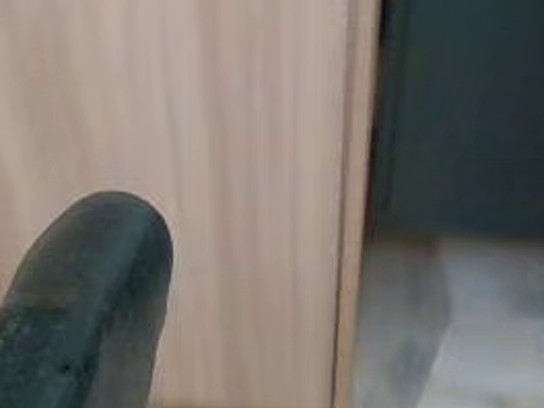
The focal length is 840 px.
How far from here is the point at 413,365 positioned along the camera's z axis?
1.067 metres

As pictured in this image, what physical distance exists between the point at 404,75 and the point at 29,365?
30.07 inches

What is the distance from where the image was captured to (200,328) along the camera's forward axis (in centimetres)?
82.0

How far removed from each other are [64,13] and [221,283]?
28.4 centimetres

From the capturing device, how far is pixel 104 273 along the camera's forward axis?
0.085 meters

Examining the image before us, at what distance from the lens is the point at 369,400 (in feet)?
3.364

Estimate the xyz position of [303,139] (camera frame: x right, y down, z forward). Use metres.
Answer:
(0.025, -0.051, 0.660)

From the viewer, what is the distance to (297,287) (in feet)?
2.520

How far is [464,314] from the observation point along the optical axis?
1.139m

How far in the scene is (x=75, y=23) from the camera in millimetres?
621

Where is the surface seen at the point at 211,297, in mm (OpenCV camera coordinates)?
(-56, 88, 790)

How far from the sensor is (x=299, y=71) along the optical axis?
24.48 inches

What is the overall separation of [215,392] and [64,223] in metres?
0.809

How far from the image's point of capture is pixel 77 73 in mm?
648

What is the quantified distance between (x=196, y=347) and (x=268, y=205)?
20.5 centimetres

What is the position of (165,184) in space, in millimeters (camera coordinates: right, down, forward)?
(-88, -16, 708)
